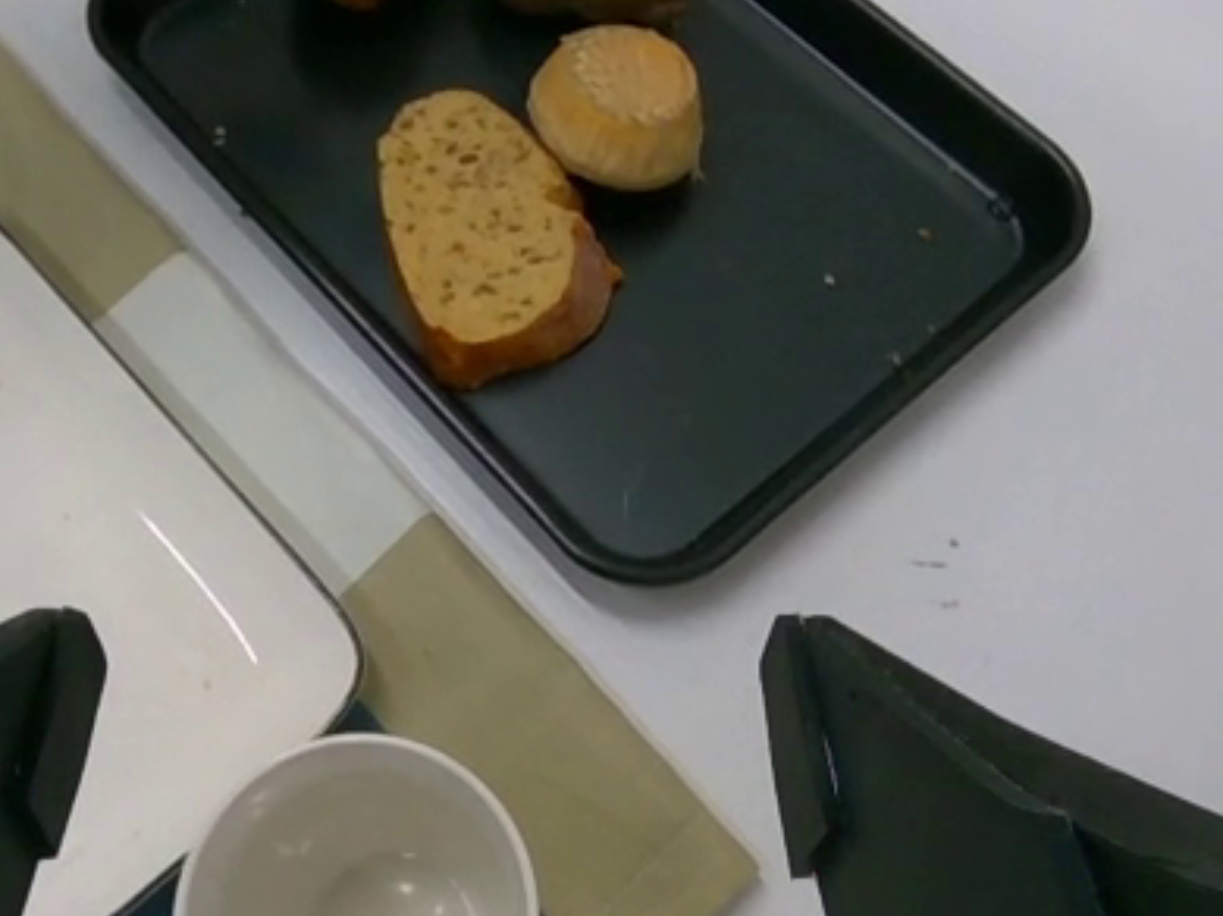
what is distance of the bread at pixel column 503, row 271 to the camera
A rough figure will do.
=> 429mm.
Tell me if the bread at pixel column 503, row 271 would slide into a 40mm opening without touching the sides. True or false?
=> False.
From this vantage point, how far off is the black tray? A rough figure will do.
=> 458mm.
